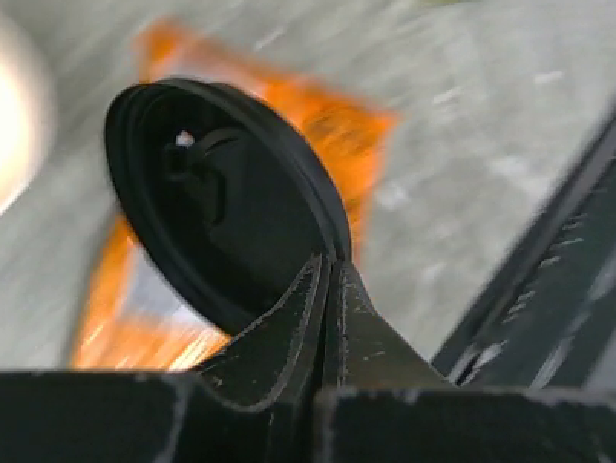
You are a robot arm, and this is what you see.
Where along the depth axis is the point at [540, 434], counting from the camera, in cm? ~3.2 centimeters
Could you estimate how far the point at [106, 106] is from the camera, in cm? ~34.7 centimeters
Need depth of the point at [511, 59] from the camera. Report lengths in cm. ~46.1 centimeters
